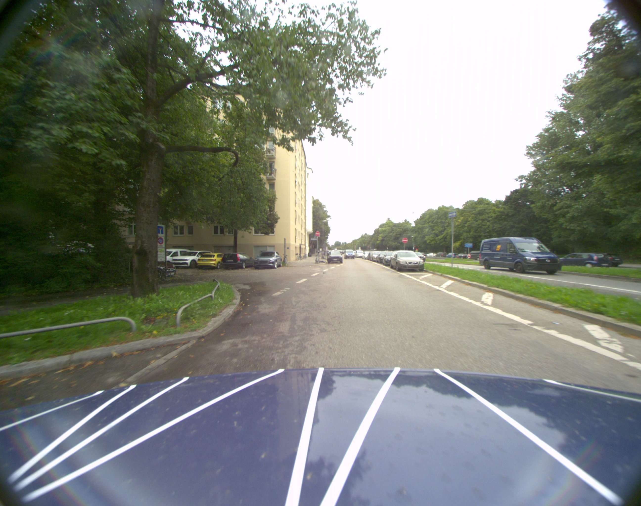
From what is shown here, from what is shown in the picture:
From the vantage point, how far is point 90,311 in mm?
4917

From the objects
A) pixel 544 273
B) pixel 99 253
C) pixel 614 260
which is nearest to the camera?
pixel 99 253

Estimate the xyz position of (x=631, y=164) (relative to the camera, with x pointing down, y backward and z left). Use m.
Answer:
(-4.66, -11.54, -15.87)

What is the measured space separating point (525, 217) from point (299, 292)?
55953 millimetres

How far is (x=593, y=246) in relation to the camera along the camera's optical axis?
1361 inches

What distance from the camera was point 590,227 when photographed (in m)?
32.1

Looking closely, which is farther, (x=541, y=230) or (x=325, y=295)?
(x=541, y=230)

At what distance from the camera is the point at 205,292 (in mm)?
7544

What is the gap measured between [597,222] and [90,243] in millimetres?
57390

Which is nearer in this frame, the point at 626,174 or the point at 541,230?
the point at 626,174

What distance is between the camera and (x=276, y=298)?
8.00 meters

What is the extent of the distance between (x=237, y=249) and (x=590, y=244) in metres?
52.1

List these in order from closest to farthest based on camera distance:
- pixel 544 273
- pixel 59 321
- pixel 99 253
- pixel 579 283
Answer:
1. pixel 59 321
2. pixel 99 253
3. pixel 579 283
4. pixel 544 273

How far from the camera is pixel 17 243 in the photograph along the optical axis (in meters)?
7.43

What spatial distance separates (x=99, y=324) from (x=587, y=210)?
5262 centimetres

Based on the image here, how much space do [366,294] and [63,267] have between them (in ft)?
37.5

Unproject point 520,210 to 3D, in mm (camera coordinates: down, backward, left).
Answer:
(-9174, -46245, -40862)

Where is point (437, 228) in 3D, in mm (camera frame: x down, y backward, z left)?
(-9257, -76491, -39389)

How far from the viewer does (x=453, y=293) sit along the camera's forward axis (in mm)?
7954

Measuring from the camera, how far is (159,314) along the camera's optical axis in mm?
5151

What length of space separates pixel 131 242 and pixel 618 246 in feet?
176

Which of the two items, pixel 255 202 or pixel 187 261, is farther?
pixel 187 261

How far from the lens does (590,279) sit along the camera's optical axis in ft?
39.5
